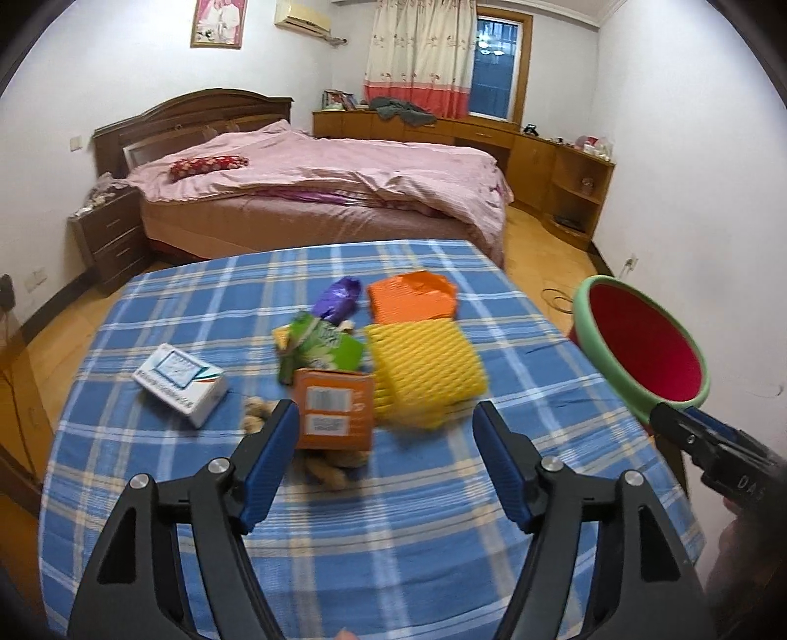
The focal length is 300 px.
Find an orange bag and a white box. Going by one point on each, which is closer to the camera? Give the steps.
Orange bag: at (413, 295), depth ≈ 31.1 cm
White box: at (180, 383), depth ≈ 19.6 cm
Comparison: 19.6 < 31.1
Closer to the camera: white box
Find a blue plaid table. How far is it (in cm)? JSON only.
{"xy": [418, 516], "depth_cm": 16.0}
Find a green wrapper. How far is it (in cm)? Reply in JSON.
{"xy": [328, 345], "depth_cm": 23.2}
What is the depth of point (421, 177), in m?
0.844
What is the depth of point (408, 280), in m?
0.323
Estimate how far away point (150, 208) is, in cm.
116.3
